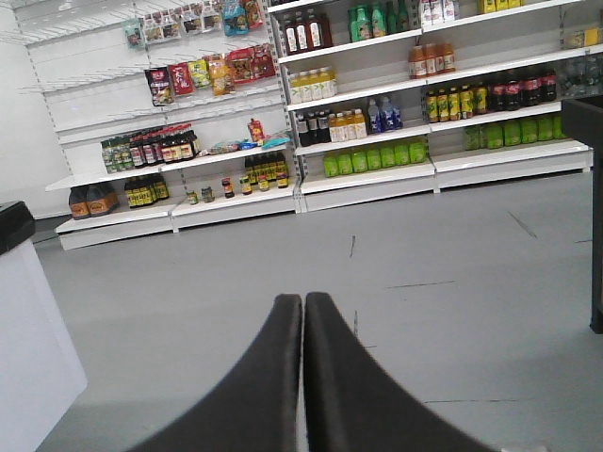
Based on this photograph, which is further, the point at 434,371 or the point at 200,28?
the point at 200,28

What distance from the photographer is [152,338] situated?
200.2 centimetres

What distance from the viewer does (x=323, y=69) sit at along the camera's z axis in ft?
9.561

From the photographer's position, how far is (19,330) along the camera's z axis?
2.937 feet

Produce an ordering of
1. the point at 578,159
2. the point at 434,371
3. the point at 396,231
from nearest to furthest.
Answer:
the point at 434,371
the point at 396,231
the point at 578,159

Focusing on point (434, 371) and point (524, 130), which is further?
point (524, 130)

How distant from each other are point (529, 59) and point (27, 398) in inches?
114.98

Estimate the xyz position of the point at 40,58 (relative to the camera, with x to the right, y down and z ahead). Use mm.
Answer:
(-1820, -1097, 3324)

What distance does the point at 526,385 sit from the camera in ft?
4.322

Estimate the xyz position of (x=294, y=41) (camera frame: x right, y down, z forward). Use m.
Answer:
(-0.027, -1.048, 2.847)

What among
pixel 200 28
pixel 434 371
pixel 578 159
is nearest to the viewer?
pixel 434 371

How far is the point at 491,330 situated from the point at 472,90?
179.8cm

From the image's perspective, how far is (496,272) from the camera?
6.295 ft

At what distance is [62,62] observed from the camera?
3.324m

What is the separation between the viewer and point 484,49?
2.982 metres

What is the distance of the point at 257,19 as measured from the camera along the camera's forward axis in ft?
10.151

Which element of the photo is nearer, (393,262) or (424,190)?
(393,262)

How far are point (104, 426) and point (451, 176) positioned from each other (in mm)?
2301

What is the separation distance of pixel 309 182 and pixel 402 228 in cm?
84.9

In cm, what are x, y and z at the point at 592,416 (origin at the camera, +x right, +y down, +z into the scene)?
(73.8, 51.2, 117.9)

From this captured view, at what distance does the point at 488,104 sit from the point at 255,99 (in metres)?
1.516

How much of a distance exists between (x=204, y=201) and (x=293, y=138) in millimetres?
753

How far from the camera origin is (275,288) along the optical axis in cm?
219.7
